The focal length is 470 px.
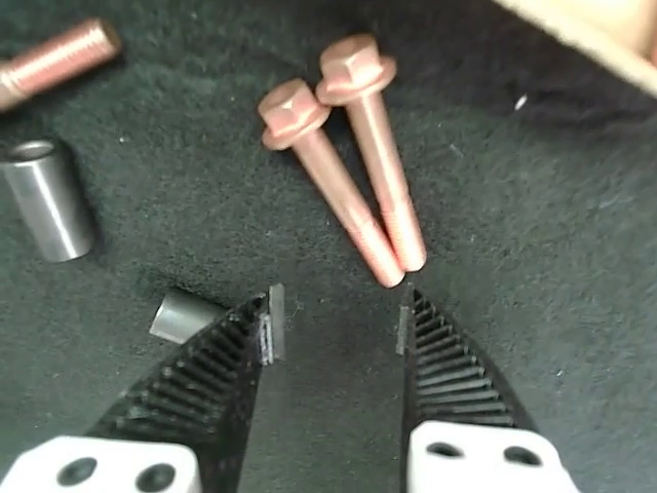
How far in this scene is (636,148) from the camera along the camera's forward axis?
119 millimetres

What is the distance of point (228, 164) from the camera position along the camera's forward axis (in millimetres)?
132

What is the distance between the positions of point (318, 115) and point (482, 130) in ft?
0.139

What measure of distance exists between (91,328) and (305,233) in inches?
3.78

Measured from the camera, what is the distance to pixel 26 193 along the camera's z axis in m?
0.134

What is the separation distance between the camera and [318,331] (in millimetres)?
168

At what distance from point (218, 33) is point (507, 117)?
7.4cm

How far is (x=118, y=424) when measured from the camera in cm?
8.1

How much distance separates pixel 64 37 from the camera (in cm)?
11.2

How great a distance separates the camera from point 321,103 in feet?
0.387

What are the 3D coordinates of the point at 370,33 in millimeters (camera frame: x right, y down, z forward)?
(12, -48, 109)

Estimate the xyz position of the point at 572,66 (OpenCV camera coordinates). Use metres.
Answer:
(0.059, -0.040, 0.109)

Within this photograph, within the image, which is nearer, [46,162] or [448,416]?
[448,416]

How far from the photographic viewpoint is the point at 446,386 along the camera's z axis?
92 mm

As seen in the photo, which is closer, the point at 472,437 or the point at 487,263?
the point at 472,437

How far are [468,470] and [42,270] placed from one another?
5.98 inches

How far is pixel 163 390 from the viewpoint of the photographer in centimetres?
9.0

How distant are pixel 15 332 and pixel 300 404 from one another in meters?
0.115

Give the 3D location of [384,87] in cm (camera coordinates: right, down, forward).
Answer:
(1.6, -3.7, 11.6)

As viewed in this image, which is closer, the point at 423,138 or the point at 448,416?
the point at 448,416
